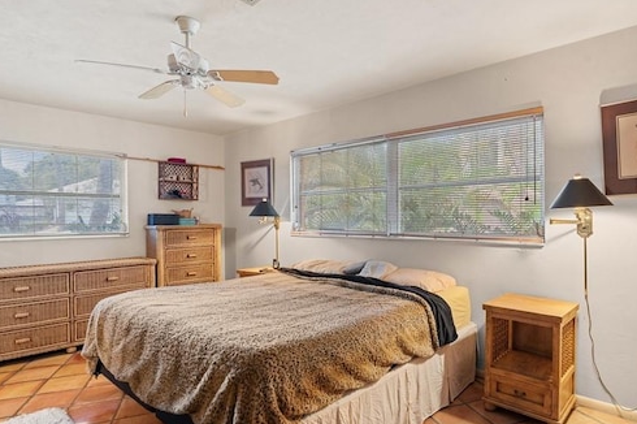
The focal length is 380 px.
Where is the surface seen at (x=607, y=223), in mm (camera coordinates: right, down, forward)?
(1835, 71, 2261)

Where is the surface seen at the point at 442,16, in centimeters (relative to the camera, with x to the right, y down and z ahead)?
(72, -111, 218)

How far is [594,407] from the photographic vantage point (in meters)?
2.27

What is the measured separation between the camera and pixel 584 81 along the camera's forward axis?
2.39 metres

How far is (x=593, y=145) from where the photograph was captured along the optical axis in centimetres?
233

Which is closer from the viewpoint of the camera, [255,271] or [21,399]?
[21,399]

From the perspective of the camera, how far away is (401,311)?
2190mm

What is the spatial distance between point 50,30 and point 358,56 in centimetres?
192

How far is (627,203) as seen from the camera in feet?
7.21

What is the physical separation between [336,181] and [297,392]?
2.68 metres

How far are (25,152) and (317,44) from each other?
3300 millimetres

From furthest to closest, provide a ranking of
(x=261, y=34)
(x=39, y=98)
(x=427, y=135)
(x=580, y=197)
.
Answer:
(x=39, y=98) → (x=427, y=135) → (x=261, y=34) → (x=580, y=197)

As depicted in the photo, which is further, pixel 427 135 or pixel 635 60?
pixel 427 135

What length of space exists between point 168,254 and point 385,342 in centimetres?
323

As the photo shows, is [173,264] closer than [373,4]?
No

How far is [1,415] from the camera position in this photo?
260cm

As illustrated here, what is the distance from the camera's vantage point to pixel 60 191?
4.28 metres

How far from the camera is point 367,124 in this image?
3.70 meters

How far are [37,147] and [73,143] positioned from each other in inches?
12.3

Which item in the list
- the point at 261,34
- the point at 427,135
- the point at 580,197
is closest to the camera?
the point at 580,197

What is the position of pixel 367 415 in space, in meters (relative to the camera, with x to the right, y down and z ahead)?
(0.25, 1.03, 1.85)

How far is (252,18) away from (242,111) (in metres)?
1.99

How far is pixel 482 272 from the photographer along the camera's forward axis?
9.26 feet
